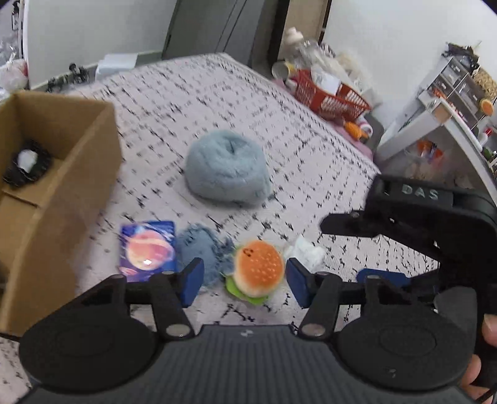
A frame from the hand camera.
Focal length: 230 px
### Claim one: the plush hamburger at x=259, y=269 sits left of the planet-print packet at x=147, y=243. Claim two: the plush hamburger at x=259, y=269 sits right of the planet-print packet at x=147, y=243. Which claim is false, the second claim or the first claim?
the first claim

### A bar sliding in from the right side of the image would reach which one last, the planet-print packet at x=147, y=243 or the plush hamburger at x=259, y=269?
the planet-print packet

